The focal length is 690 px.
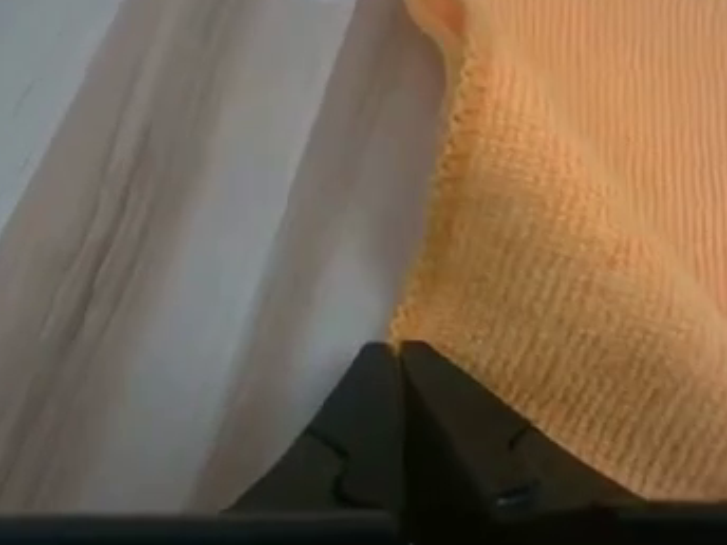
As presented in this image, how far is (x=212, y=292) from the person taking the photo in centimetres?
11.2

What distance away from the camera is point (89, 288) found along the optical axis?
0.108 meters

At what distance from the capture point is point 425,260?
12.0 centimetres

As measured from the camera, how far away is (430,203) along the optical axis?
0.124 meters

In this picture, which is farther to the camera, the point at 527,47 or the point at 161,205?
the point at 527,47

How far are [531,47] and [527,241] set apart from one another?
0.047m

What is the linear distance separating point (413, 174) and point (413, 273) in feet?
0.064

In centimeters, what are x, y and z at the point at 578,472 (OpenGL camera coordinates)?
(2.0, -1.9, -6.7)

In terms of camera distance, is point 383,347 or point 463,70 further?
point 463,70

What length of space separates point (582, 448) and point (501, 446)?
0.160ft

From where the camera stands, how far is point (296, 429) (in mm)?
107

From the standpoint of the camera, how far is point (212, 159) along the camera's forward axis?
0.393ft

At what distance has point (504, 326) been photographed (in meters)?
0.118

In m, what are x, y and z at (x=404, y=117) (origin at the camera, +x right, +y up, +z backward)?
(0.008, 0.030, -0.130)

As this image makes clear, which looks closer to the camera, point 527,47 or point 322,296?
point 322,296

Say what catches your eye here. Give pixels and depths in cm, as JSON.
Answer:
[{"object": "cloth", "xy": [702, 142], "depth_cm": 14.3}]

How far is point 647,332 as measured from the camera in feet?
0.384

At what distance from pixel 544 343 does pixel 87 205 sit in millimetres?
80
